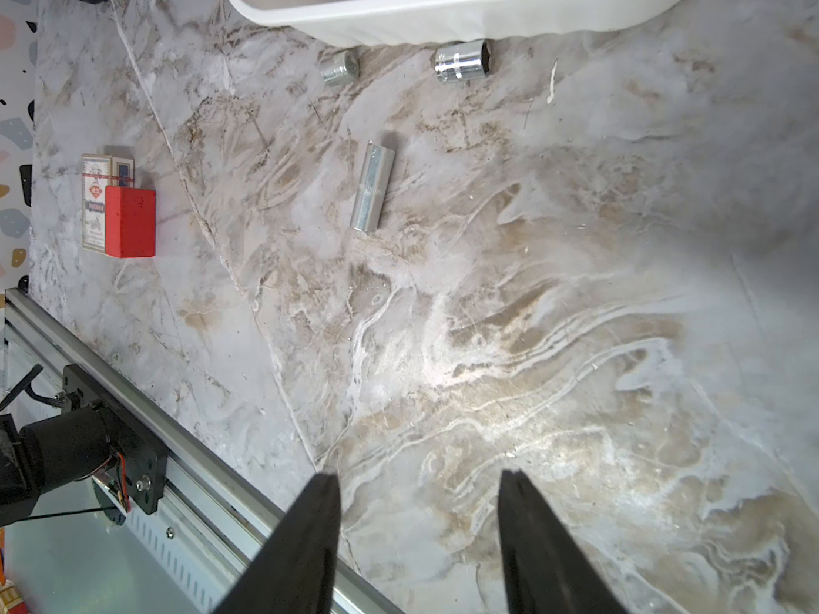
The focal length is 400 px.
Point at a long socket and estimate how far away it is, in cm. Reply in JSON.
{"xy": [373, 187], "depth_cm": 23.4}
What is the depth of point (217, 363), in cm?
33.8
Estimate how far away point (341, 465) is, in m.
0.276
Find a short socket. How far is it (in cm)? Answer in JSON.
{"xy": [339, 67], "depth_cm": 24.1}
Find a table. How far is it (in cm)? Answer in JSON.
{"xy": [536, 314], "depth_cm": 20.4}
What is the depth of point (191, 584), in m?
0.370
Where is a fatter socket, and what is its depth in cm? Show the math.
Pixel: (460, 61)
Endpoints: (433, 66), (489, 57)
Apparent size = sqrt((489 - 433)^2 + (66 - 57)^2) = 57 px
Physical size: about 2.9 cm
Distance from the camera = focal length * physical size / apparent size = 400 * 2.9 / 57 = 20.4 cm
